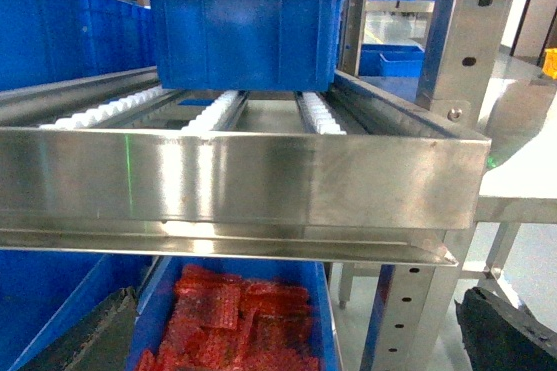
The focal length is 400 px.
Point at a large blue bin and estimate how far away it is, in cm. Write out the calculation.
Location: (242, 24)
Edges: (155, 25), (338, 25)
Apparent span = 338 - 155 = 183 px
Physical span ≈ 31.6 cm
Distance = focal length * physical span / apparent span = 400 * 31.6 / 183 = 69.1 cm
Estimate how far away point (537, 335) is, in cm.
8.3
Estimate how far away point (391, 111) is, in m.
0.439
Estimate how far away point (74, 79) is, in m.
0.653
